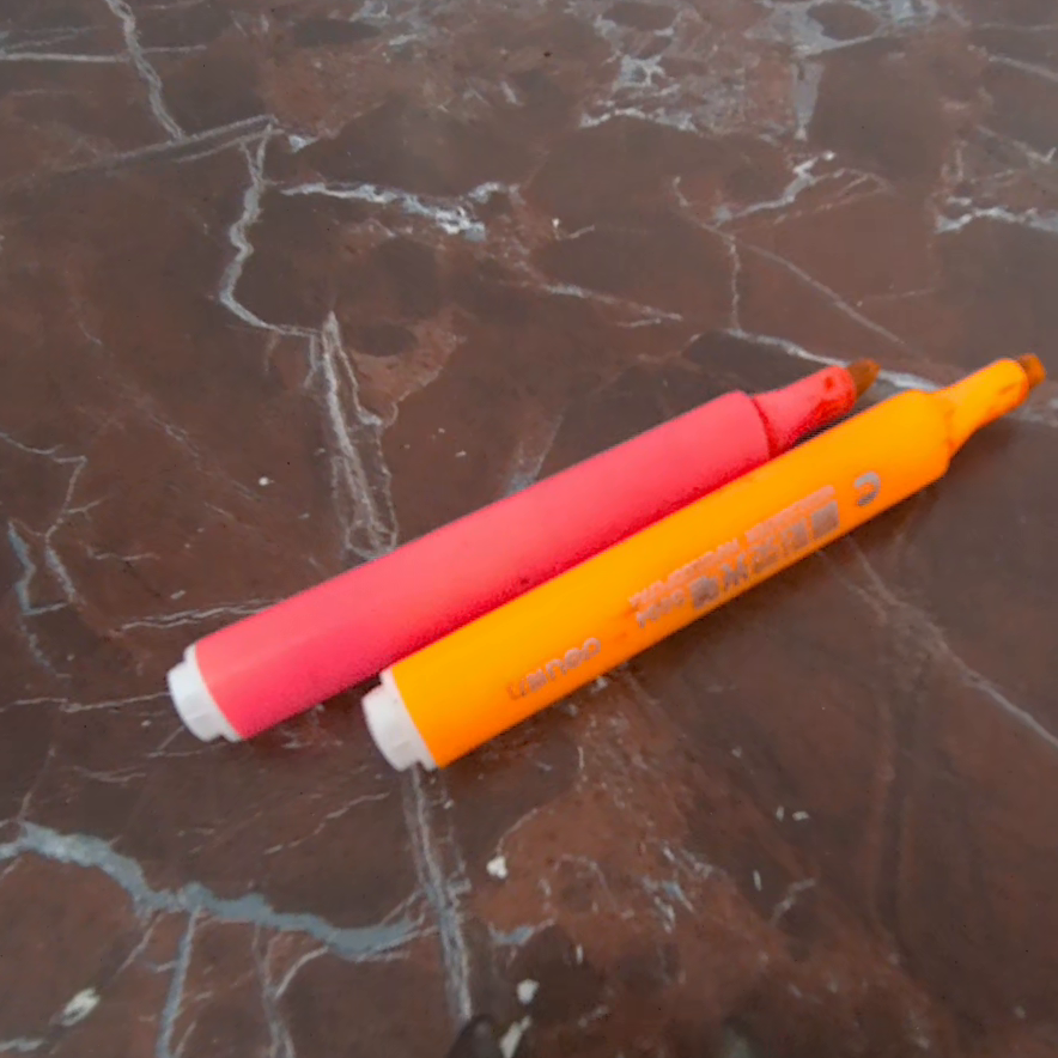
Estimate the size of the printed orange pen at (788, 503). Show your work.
Actual size ≈ 12.4 cm
Edge pixels: (374, 740), (1038, 361)
Size in the image = sqrt((1038 - 374)^2 + (740 - 361)^2) = 765 px
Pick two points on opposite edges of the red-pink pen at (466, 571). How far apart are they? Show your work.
Actual size ≈ 12.4 cm
Edge pixels: (179, 710), (875, 374)
Size in the image = sqrt((875 - 179)^2 + (710 - 374)^2) = 773 px
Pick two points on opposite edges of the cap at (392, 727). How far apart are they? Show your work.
Actual size ≈ 1.2 cm
Edge pixels: (373, 688), (411, 766)
Size in the image = sqrt((411 - 373)^2 + (766 - 688)^2) = 87 px
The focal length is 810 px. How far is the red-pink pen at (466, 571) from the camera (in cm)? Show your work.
Distance from the camera = focal length * actual size / size in the image = 810 * 12.4 / 773 = 13.0 cm
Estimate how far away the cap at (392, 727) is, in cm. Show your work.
Distance from the camera = focal length * actual size / size in the image = 810 * 1.2 / 87 = 11.2 cm
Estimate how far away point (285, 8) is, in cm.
24.6
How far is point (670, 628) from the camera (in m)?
0.123
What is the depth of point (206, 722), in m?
0.118
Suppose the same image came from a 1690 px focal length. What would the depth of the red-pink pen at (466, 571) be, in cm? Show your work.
Distance from the camera = focal length * actual size / size in the image = 1690 * 12.4 / 773 = 27.1 cm
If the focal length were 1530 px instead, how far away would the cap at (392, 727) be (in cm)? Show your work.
Distance from the camera = focal length * actual size / size in the image = 1530 * 1.2 / 87 = 21.1 cm
